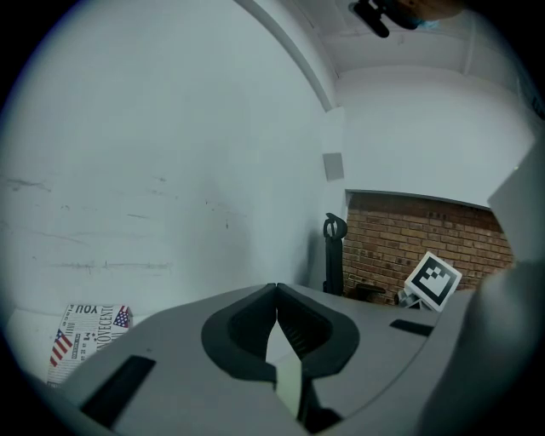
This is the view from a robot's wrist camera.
Estimate how far from the lens the spot at pixel (384,196) is. I need it in cm. Say it as you would aloud. Ninety-two centimetres
Estimate how far from the lens the spot at pixel (192,298) is. I need it in cm. Say it as you would aloud. Thirty-one centimetres
Estimate how far from the lens the spot at pixel (360,187) is. I need it in cm. Say it as you would aloud. Ninety-one centimetres
Estimate how far from the lens the spot at pixel (307,163) is. I need it in cm. Say it as you would aloud. Seventy-seven centimetres
Estimate how far from the lens the spot at pixel (282,132) is. I need it in cm. Say it as you would aloud. Fifty-four centimetres
Estimate how far from the lens the spot at pixel (385,196) is. I need it in cm. Say it as you would aloud. Ninety-two centimetres
